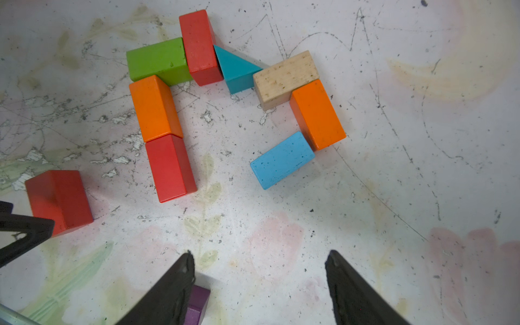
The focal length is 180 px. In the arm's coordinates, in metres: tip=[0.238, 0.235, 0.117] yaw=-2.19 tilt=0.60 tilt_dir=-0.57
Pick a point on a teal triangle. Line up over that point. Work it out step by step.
Teal triangle: at (237, 68)
Where the gripper would land: (261, 224)
Error right in the picture ~ -0.024 m
Error up in the picture ~ 0.146 m
Picture right, in the arm's axes = (cos(yaw), sin(yaw)) = (cos(-2.19), sin(-2.19)) = (-0.580, -0.814)
Picture up, in the arm's axes = (-sin(yaw), cos(yaw)) = (0.814, -0.580)
Move = error right * picture right + error up * picture up = -0.024 * (-0.580, -0.814) + 0.146 * (0.814, -0.580) = (0.133, -0.065) m
Target = tip + move = (0.238, 0.235) + (0.133, -0.065) = (0.371, 0.170) m
Length of the move = sqrt(0.133**2 + (-0.065)**2) = 0.148 m
Lined up to begin with (within 0.02 m)? 0.148 >= 0.02, so no
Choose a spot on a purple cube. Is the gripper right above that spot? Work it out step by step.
Purple cube: at (199, 297)
Where the gripper would land: (261, 224)
Error right in the picture ~ -0.062 m
Error up in the picture ~ -0.064 m
Picture right, in the arm's axes = (cos(yaw), sin(yaw)) = (cos(-2.19), sin(-2.19)) = (-0.580, -0.814)
Picture up, in the arm's axes = (-sin(yaw), cos(yaw)) = (0.814, -0.580)
Move = error right * picture right + error up * picture up = -0.062 * (-0.580, -0.814) + (-0.064) * (0.814, -0.580) = (-0.016, 0.088) m
Target = tip + move = (0.238, 0.235) + (-0.016, 0.088) = (0.222, 0.323) m
Length of the move = sqrt((-0.016)**2 + 0.088**2) = 0.089 m
Lined up (within 0.02 m)? 0.089 >= 0.02, so no
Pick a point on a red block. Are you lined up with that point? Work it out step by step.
Red block: at (58, 201)
Where the gripper would land: (261, 224)
Error right in the picture ~ -0.201 m
Error up in the picture ~ 0.023 m
Picture right, in the arm's axes = (cos(yaw), sin(yaw)) = (cos(-2.19), sin(-2.19)) = (-0.580, -0.814)
Picture up, in the arm's axes = (-sin(yaw), cos(yaw)) = (0.814, -0.580)
Move = error right * picture right + error up * picture up = -0.201 * (-0.580, -0.814) + 0.023 * (0.814, -0.580) = (0.135, 0.150) m
Target = tip + move = (0.238, 0.235) + (0.135, 0.150) = (0.373, 0.385) m
Length of the move = sqrt(0.135**2 + 0.150**2) = 0.202 m
Lined up (within 0.02 m)? 0.202 >= 0.02, so no
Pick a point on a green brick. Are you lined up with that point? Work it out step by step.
Green brick: at (159, 59)
Where the gripper would land: (261, 224)
Error right in the picture ~ -0.104 m
Error up in the picture ~ 0.158 m
Picture right, in the arm's axes = (cos(yaw), sin(yaw)) = (cos(-2.19), sin(-2.19)) = (-0.580, -0.814)
Picture up, in the arm's axes = (-sin(yaw), cos(yaw)) = (0.814, -0.580)
Move = error right * picture right + error up * picture up = -0.104 * (-0.580, -0.814) + 0.158 * (0.814, -0.580) = (0.189, -0.007) m
Target = tip + move = (0.238, 0.235) + (0.189, -0.007) = (0.427, 0.228) m
Length of the move = sqrt(0.189**2 + (-0.007)**2) = 0.189 m
Lined up (within 0.02 m)? 0.189 >= 0.02, so no
